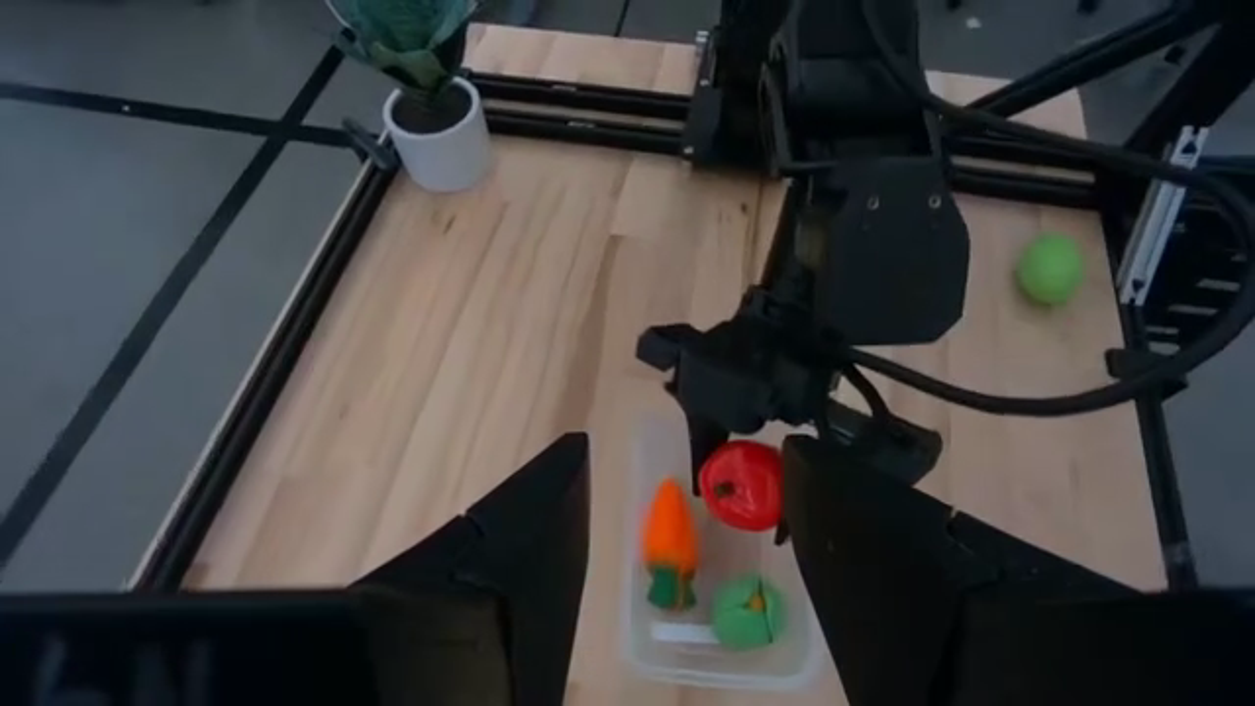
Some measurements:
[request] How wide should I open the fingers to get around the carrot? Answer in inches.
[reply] Approx. 1.5 inches
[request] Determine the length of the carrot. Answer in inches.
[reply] Approx. 3.5 inches
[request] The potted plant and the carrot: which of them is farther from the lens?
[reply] The potted plant
